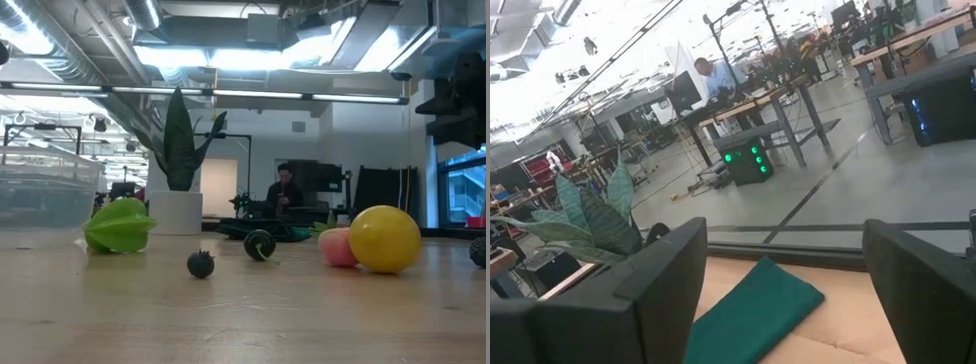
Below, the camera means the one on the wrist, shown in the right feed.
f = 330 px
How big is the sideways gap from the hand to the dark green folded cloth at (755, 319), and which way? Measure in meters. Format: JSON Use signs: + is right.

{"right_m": -0.015}

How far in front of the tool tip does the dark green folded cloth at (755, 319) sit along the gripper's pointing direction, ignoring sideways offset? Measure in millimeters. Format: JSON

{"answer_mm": 186}

